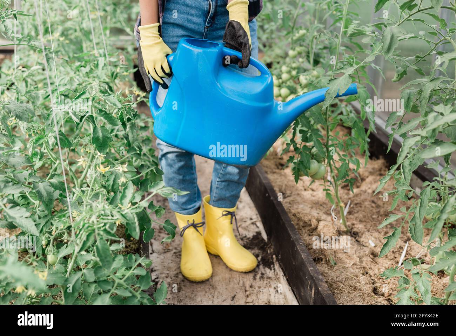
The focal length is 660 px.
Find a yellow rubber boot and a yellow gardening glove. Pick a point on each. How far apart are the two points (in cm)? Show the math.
Yellow rubber boot: at (226, 238), depth: about 219.3 cm
Yellow gardening glove: at (154, 53), depth: about 179.5 cm
Offset across the image: about 57.9 cm
Depth offset = 219.3 - 179.5 = 39.8 cm
Distance = sqrt(offset across the image^2 + depth offset^2) = sqrt(57.9^2 + 39.8^2) = 70.3 cm
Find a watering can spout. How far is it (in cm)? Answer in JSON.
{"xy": [308, 102], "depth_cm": 176.5}
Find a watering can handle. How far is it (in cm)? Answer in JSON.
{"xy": [155, 91], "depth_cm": 191.1}
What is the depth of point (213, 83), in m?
1.73
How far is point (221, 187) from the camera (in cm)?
214.7
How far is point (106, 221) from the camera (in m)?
1.54
